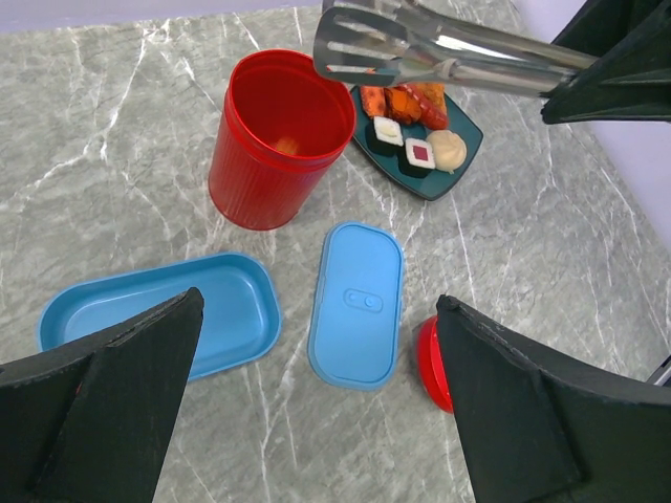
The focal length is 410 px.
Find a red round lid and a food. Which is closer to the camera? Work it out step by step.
Red round lid: at (430, 362), depth ≈ 40.6 cm
Food: at (451, 151), depth ≈ 53.3 cm
Compare the depths: 40.6 < 53.3
Closer: red round lid
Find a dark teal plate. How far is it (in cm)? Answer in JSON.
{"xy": [432, 188], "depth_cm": 53.2}
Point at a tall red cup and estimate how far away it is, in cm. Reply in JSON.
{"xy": [287, 125], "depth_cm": 40.4}
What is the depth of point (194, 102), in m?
0.47
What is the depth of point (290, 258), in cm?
45.1
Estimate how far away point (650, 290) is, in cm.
67.0
